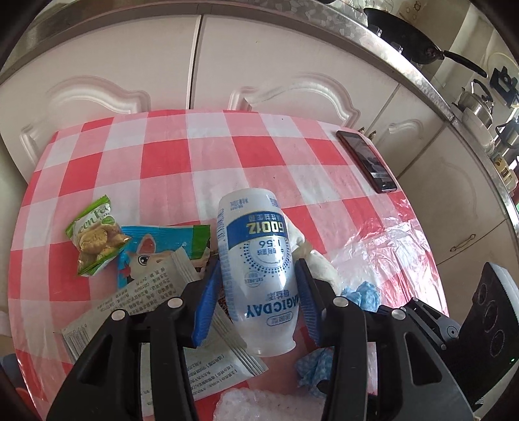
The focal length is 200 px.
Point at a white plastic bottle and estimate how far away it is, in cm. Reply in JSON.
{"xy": [258, 269], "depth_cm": 9.6}
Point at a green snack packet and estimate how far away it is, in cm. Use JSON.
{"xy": [94, 240], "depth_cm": 10.3}
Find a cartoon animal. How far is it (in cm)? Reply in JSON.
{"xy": [150, 259], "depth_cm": 12.5}
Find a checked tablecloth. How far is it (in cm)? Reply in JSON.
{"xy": [182, 162], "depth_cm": 19.9}
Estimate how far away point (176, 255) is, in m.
0.119
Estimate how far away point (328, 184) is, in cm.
24.2
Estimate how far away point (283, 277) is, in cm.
9.8
